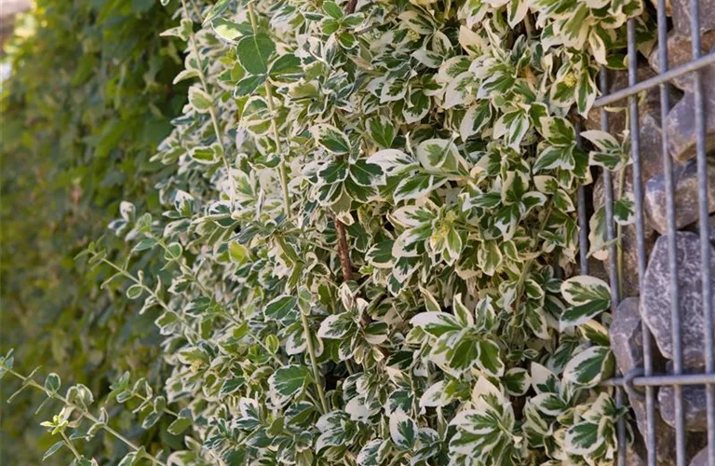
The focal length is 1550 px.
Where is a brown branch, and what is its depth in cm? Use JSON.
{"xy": [344, 251], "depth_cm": 126.6}
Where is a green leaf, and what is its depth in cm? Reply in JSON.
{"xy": [437, 322], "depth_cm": 112.2}
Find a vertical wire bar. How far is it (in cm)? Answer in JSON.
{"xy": [581, 216], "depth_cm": 111.9}
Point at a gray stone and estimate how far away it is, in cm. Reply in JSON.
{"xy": [627, 231], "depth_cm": 109.0}
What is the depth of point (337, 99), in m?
1.21
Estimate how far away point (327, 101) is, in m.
1.22
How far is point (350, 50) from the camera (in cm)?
121.4
